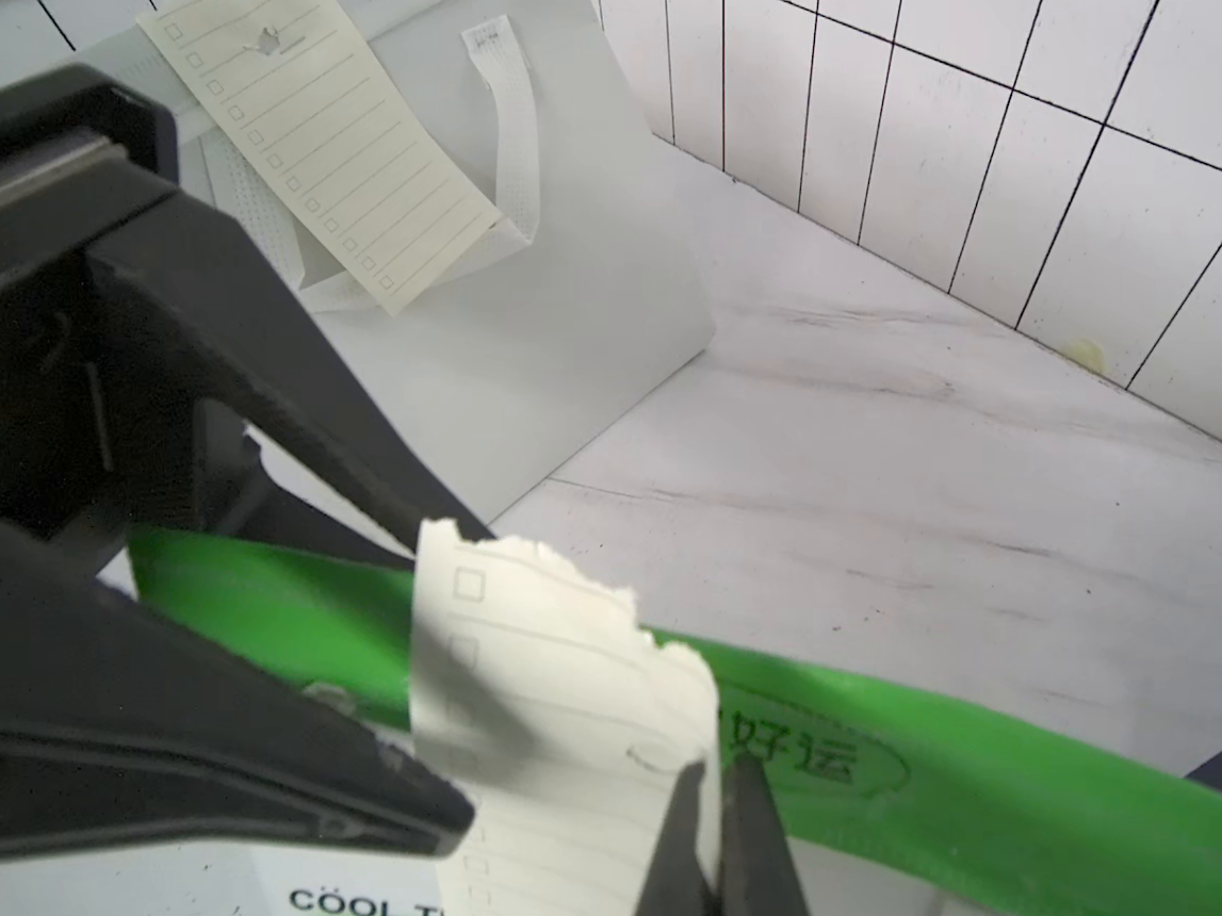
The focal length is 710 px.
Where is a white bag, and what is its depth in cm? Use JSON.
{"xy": [527, 348], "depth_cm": 38.2}
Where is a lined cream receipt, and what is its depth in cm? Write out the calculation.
Location: (265, 46)
Edge pixels: (258, 173), (388, 76)
Size in the image = sqrt((388 - 258)**2 + (173 - 76)**2) = 162 px
Actual size ~ 6.7 cm
Depth = focal length * actual size / size in the image = 710 * 6.7 / 162 = 29.4 cm
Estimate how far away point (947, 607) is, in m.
0.371
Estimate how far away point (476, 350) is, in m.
0.363
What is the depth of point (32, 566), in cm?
7.6
